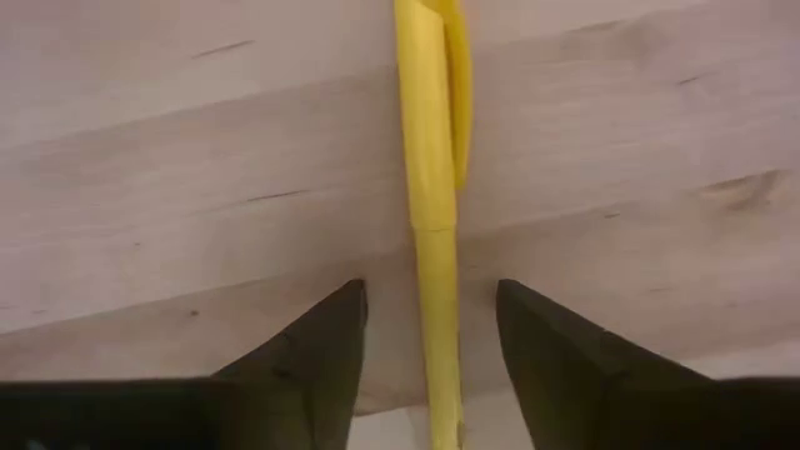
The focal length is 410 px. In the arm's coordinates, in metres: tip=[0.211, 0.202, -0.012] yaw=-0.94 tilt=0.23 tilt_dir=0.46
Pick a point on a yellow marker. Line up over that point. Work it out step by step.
Yellow marker: pixel (426, 149)
Where the gripper would land: (435, 297)
Error right in the picture: about -0.003 m
Error up in the picture: about 0.038 m
Picture right, in the arm's axes = (cos(yaw), sin(yaw)) = (cos(-0.94), sin(-0.94)) = (0.590, -0.808)
Picture up, in the arm's axes = (-sin(yaw), cos(yaw)) = (0.808, 0.590)
Move = error right * picture right + error up * picture up = -0.003 * (0.590, -0.808) + 0.038 * (0.808, 0.590) = (0.029, 0.025) m
New position = tip + move = (0.211, 0.202) + (0.029, 0.025) = (0.240, 0.227) m
Length of the move = sqrt(0.029^2 + 0.025^2) = 0.038 m
Lined up before the move (within 0.02 m)? 0.038 >= 0.02, so no
